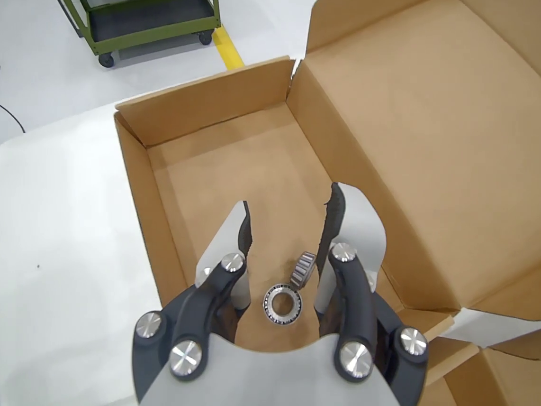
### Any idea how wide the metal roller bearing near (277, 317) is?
37 mm or so.

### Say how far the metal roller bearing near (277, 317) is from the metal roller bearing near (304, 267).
Roughly 54 mm.

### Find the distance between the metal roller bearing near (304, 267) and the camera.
210 mm, roughly.

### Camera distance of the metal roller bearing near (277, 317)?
About 210 mm.

